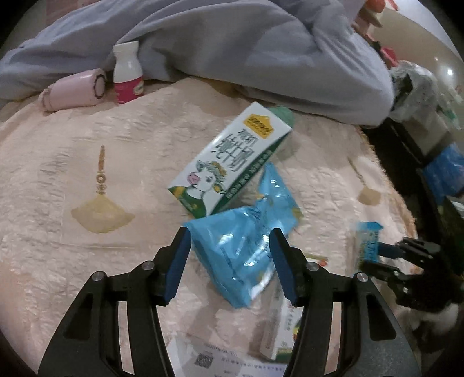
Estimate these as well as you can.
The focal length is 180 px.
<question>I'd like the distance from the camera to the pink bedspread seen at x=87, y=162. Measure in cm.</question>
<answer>Maybe 16.0 centimeters.</answer>
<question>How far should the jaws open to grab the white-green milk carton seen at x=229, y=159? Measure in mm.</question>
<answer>My estimate is 46 millimeters.</answer>
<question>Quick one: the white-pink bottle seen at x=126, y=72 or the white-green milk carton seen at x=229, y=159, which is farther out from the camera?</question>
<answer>The white-pink bottle is the more distant one.</answer>
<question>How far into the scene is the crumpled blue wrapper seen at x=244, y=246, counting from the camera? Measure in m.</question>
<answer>Its depth is about 0.130 meters.</answer>
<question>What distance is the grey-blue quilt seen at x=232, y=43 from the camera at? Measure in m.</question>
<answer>It's 0.186 meters away.</answer>
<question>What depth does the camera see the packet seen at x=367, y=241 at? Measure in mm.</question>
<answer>165 millimeters from the camera.</answer>
